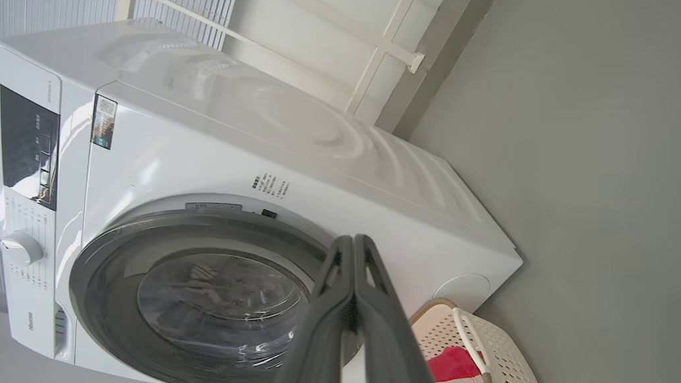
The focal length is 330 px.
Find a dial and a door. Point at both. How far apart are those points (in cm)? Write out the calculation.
Dial: pixel (20, 247), depth ≈ 47.8 cm
Door: pixel (110, 298), depth ≈ 51.9 cm
Gap across the image ≈ 14.0 cm
Depth gap = 51.9 - 47.8 = 4.1 cm
Straight-line distance = √(gap across the image² + depth gap²) = √(14.0² + 4.1²) = 14.6 cm
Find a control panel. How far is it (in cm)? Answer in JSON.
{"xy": [28, 145], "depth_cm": 40.9}
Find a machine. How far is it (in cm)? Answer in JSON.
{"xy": [317, 139], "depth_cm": 59.5}
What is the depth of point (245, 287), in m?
0.620
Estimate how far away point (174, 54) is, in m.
0.600
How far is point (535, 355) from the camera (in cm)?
52.3
